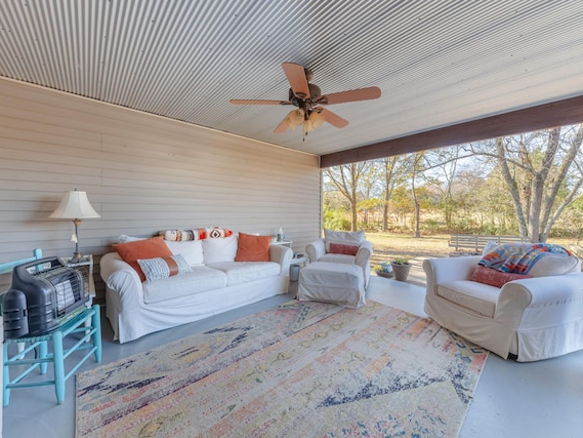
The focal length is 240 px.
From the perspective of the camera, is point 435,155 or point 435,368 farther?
point 435,155

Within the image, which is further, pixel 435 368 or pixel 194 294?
pixel 194 294

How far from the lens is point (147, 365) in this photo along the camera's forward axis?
1.92 meters

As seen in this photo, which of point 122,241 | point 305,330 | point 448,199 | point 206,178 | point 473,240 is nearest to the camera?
point 305,330

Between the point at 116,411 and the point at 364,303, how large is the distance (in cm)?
249

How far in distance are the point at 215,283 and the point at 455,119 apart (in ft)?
12.5

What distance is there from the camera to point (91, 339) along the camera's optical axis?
2.25m

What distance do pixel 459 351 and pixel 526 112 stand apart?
294cm

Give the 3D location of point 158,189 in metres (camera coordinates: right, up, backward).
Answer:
(-1.84, 0.41, -3.45)

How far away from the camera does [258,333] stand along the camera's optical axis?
2383 mm

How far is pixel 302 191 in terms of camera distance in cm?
526

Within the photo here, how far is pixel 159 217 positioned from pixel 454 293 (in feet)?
12.1

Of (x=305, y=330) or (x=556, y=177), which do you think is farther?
(x=556, y=177)

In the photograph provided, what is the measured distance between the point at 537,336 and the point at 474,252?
299cm

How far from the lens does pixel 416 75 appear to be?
2328 mm

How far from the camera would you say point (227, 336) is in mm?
2337

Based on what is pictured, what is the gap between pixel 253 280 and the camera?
3172mm

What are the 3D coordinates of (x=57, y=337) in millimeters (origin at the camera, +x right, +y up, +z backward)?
(-1424, -726, -1538)

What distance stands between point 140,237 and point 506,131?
4.94 metres

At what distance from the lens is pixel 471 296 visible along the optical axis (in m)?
2.17

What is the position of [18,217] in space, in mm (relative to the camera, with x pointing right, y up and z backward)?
(-2789, 10, -2596)

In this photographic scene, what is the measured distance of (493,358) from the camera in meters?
1.94

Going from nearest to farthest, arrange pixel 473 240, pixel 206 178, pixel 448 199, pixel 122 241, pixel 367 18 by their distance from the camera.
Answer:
pixel 367 18 < pixel 122 241 < pixel 206 178 < pixel 473 240 < pixel 448 199
